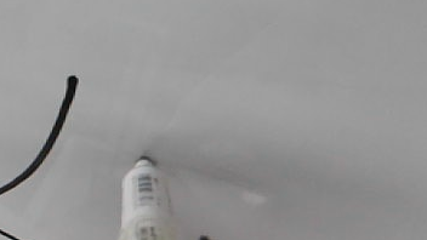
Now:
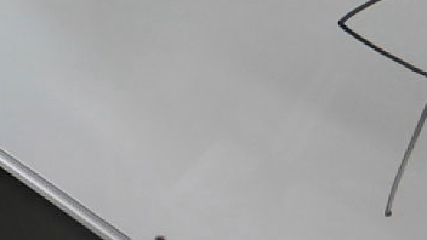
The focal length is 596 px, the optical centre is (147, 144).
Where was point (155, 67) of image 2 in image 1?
out of view
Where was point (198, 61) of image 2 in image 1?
out of view
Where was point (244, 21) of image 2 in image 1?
out of view
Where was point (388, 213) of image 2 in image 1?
out of view
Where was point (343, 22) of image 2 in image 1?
out of view
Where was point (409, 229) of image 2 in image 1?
out of view
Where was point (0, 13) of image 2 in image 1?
out of view
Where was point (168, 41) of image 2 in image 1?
out of view
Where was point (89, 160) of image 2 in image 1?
out of view
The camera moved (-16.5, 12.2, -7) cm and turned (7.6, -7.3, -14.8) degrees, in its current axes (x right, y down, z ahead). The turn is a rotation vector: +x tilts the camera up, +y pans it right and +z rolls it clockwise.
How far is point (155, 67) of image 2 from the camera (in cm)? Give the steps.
Same point in image 1: out of view, so can't triangulate
Depth by eye ≈ 43.0 cm
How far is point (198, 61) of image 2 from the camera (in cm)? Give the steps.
Same point in image 1: out of view, so can't triangulate
Depth by eye ≈ 40.9 cm
